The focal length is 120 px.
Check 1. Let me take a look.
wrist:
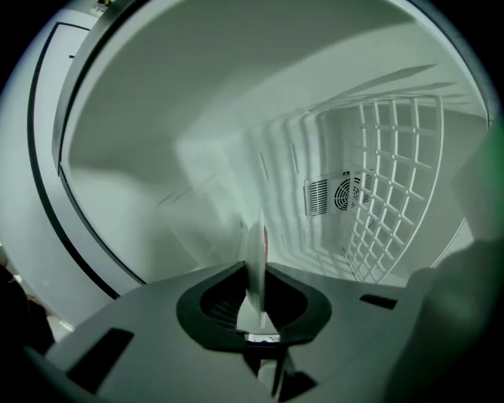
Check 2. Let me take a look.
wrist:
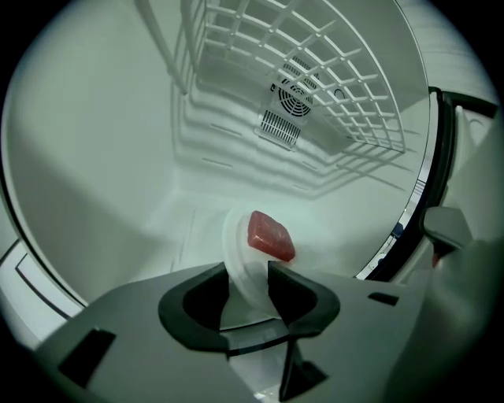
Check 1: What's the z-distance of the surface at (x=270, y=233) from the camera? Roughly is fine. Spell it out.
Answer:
two hundred ninety-three millimetres
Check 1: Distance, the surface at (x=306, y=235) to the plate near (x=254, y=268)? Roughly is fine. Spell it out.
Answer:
two hundred forty-eight millimetres
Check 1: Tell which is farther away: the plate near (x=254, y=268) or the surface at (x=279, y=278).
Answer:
the plate near (x=254, y=268)
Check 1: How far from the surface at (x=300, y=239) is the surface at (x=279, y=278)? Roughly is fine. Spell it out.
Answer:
two hundred sixty-two millimetres
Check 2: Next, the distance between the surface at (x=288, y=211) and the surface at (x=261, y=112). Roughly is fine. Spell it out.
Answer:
two hundred twenty-two millimetres
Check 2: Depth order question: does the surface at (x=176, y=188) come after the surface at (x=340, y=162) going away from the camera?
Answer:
no
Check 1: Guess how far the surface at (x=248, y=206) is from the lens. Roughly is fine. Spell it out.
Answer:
two hundred fifty-three millimetres
